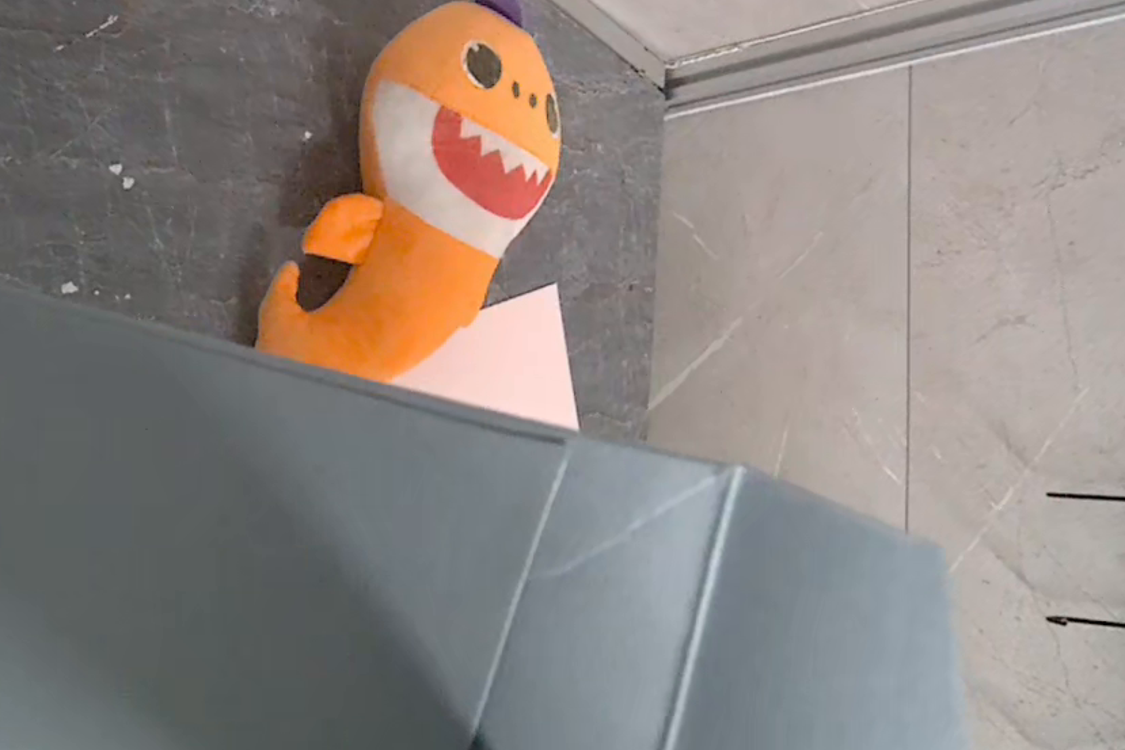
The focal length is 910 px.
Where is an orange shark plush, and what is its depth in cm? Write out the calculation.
Location: (456, 98)
Edge pixels: (361, 156), (520, 229)
Apparent span = √((520 - 361)² + (229 - 156)²) = 175 px
True span ≈ 8.8 cm
Distance from the camera = focal length · true span / apparent span = 910 · 8.8 / 175 = 45.8 cm
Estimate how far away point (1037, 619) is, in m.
0.624
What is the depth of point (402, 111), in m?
0.446
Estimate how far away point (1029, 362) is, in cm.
64.7
